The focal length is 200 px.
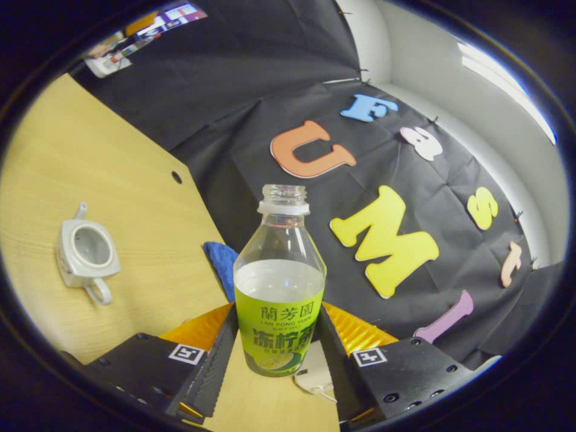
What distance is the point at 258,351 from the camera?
107mm

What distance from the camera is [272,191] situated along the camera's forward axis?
0.117m

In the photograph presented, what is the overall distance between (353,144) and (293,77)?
0.636m

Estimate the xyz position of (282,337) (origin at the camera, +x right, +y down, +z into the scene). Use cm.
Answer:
(-0.3, 8.8, 10.1)

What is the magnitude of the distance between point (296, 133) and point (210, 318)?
90.2 centimetres

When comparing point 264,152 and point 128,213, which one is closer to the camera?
point 128,213

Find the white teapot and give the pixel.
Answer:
(87, 252)

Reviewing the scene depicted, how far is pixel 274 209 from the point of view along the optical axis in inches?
4.42

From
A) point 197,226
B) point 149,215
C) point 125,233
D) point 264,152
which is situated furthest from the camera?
point 264,152

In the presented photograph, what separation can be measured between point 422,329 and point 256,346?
660 mm

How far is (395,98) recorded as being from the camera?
973 millimetres

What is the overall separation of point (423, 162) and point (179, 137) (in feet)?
4.087

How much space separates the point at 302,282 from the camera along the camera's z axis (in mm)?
104

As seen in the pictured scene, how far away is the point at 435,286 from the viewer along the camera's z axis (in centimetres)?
48.6

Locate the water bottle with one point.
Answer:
(280, 282)

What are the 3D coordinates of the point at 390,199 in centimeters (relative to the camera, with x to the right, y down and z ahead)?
(38.8, -7.2, 65.3)

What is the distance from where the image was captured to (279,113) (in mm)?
899

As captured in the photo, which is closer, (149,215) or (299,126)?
(149,215)

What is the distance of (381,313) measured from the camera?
1.612 feet
